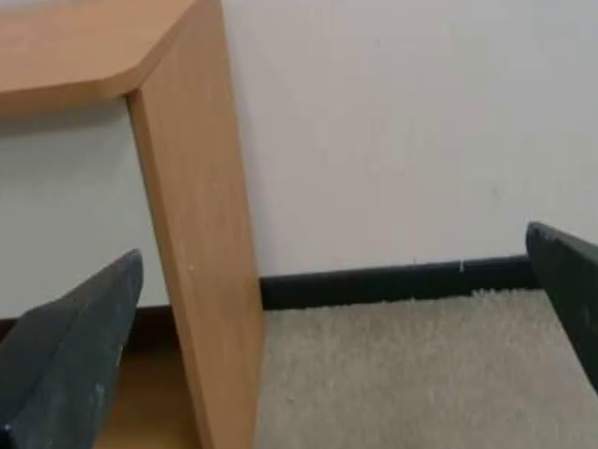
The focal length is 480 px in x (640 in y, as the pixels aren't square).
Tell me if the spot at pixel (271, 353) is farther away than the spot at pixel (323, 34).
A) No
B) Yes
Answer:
B
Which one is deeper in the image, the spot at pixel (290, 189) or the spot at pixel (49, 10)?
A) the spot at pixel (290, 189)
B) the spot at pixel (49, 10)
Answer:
A
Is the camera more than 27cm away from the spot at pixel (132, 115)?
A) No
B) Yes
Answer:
B
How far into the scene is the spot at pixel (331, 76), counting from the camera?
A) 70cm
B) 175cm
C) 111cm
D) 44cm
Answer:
A
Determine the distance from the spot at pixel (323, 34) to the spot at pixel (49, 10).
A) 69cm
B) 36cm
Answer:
B
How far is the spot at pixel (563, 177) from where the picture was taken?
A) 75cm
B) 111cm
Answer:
A
